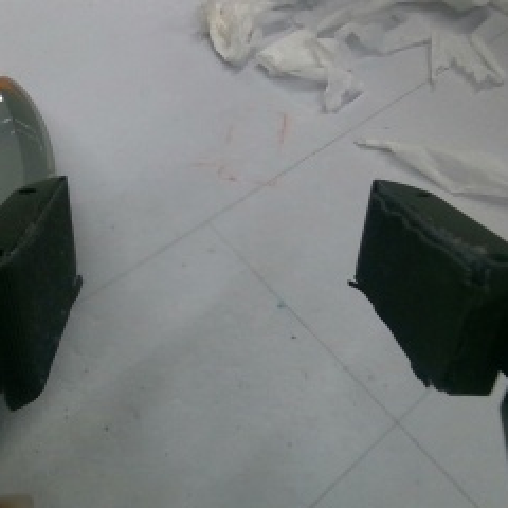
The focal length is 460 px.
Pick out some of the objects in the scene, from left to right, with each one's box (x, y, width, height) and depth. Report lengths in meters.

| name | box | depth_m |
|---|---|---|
| crumpled white tissue | [256, 30, 106, 82] | 0.222 |
| crumpled white tissue | [334, 15, 98, 40] | 0.235 |
| crumpled white tissue | [430, 30, 76, 55] | 0.226 |

